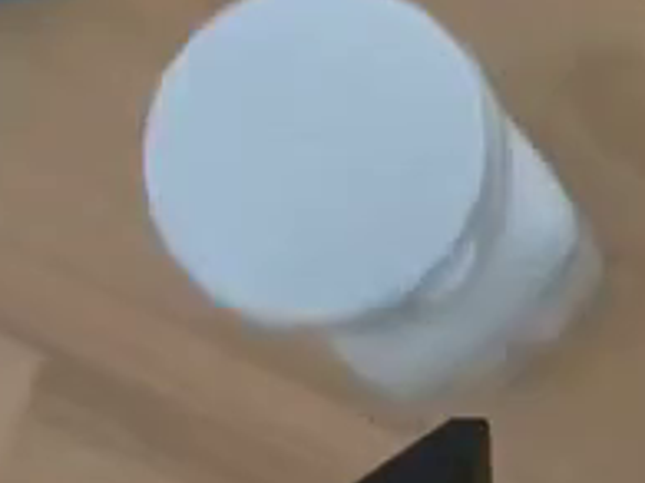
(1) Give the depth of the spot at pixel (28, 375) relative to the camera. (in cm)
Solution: approx. 39.7cm
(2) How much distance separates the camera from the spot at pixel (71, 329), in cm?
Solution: approx. 39.4cm
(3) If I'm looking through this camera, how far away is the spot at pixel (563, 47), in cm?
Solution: approx. 20.0cm
